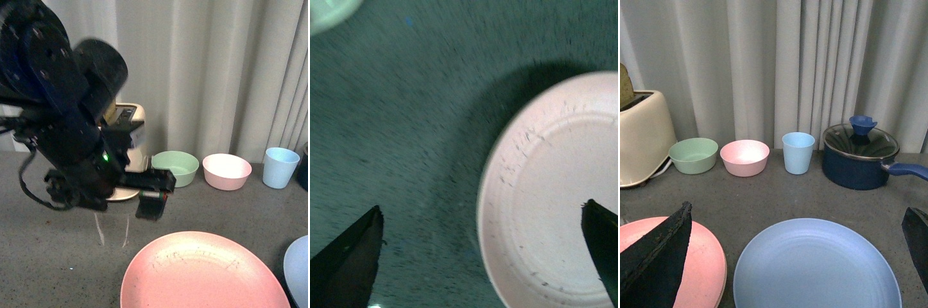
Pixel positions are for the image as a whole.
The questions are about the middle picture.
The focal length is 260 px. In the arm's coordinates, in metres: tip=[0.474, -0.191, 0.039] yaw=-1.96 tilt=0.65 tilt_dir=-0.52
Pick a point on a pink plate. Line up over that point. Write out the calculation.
Pink plate: pixel (573, 192)
Where the gripper would land: (450, 198)
Gap right in the image ≈ 0.113 m
Gap up in the image ≈ 0.007 m
Image right, in the arm's axes = (cos(yaw), sin(yaw)) = (cos(-1.96), sin(-1.96)) = (-0.379, -0.925)
Image up, in the arm's axes = (-sin(yaw), cos(yaw)) = (0.925, -0.379)
Move = gap right × image right + gap up × image up = 0.113 × (-0.379, -0.925) + 0.007 × (0.925, -0.379) = (-0.036, -0.107) m
Target = tip + move = (0.474, -0.191) + (-0.036, -0.107) = (0.438, -0.298) m
Distance to move = √((-0.036)² + (-0.107)²) = 0.113 m
Lined up before the move (within 0.02 m)? 0.113 ≥ 0.02, so no
